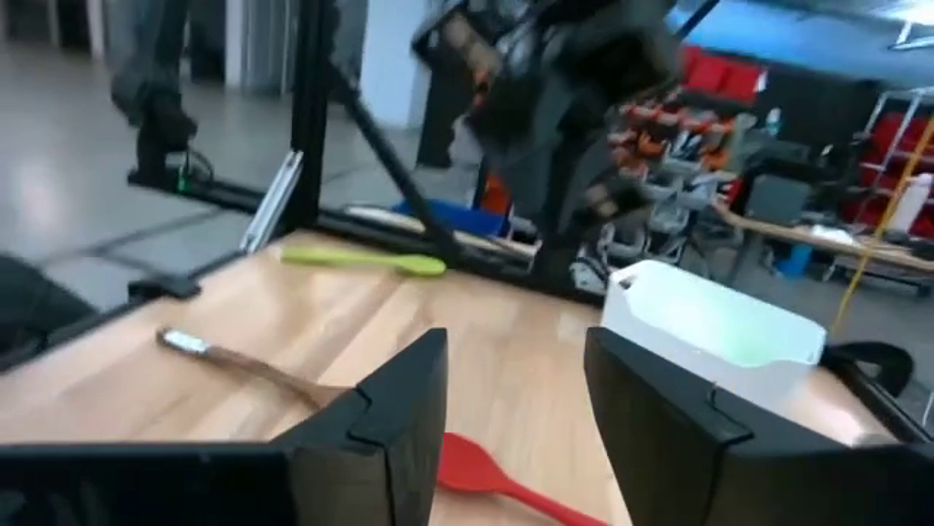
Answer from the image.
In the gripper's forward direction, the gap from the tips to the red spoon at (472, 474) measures 6 inches.
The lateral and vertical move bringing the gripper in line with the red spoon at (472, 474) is 0 inches left and 7 inches down.
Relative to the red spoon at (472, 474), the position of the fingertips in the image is higher.
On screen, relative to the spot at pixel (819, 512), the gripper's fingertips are higher.
